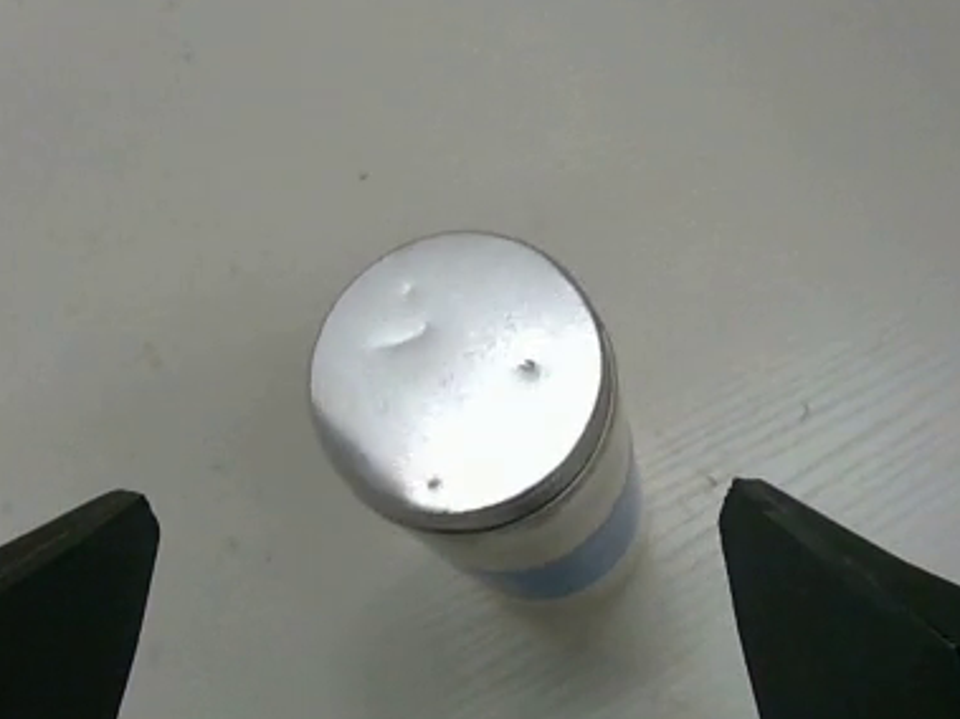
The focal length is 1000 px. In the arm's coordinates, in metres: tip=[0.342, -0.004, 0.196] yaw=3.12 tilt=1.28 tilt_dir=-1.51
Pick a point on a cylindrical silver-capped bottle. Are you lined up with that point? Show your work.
Cylindrical silver-capped bottle: pixel (469, 398)
Going straight down, the gripper lands at: (595, 657)
Offset right in the image ≈ -0.001 m
Offset up in the image ≈ 0.028 m
Image right, in the arm's axes = (cos(yaw), sin(yaw)) = (cos(3.12), sin(3.12)) = (-1.000, 0.022)
Image up, in the arm's axes = (-sin(yaw), cos(yaw)) = (-0.022, -1.000)
Move = offset right × image right + offset up × image up = -0.001 × (-1.000, 0.022) + 0.028 × (-0.022, -1.000) = (0.000, -0.028) m
Target = tip + move = (0.342, -0.004) + (0.000, -0.028) = (0.342, -0.032) m
Distance to move = √(0.000² + (-0.028)²) = 0.028 m
Lined up (within 0.02 m)? 0.028 ≥ 0.02, so no
